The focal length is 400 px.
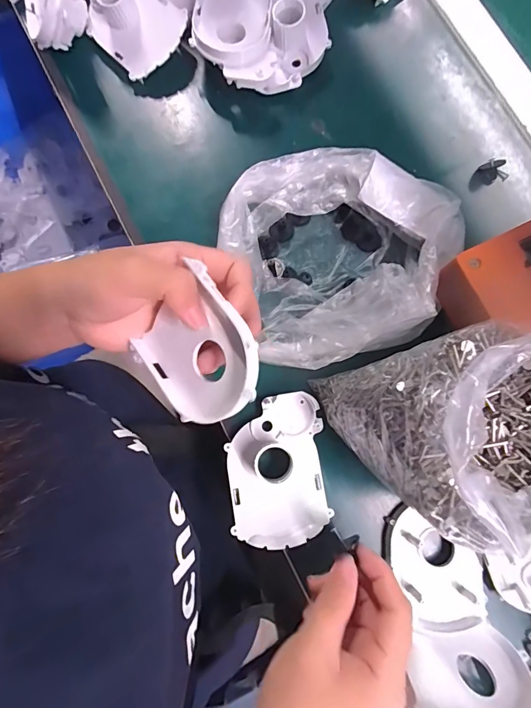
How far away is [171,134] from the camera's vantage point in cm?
33.9

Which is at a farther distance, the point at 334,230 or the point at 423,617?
the point at 334,230

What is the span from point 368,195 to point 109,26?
0.264 meters

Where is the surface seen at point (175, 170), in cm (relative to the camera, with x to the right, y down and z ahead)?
(-7.5, -15.4, 33.6)

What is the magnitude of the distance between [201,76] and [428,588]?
17.92 inches

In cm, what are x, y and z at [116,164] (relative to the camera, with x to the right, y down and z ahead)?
(-12.5, -15.8, 33.5)

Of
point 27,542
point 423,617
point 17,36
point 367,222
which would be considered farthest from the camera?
point 17,36

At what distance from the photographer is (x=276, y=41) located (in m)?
0.332

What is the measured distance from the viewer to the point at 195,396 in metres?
0.226

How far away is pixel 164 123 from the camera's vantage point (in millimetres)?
342

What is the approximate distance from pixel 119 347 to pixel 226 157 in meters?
0.193

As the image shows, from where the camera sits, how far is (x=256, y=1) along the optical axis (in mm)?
340

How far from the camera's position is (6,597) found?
0.475 ft

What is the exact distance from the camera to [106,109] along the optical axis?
351 mm

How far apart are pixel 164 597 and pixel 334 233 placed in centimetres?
27.7

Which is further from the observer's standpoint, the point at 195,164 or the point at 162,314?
the point at 195,164

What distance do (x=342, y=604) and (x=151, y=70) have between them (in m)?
0.415

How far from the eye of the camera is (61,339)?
25.0cm

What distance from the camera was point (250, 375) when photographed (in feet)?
0.649

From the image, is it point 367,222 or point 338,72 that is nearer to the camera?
point 367,222

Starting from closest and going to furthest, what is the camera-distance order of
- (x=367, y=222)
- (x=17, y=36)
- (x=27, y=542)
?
1. (x=27, y=542)
2. (x=367, y=222)
3. (x=17, y=36)

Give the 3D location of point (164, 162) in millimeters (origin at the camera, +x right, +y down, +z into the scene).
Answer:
(-85, -161, 337)

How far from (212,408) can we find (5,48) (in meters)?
0.656
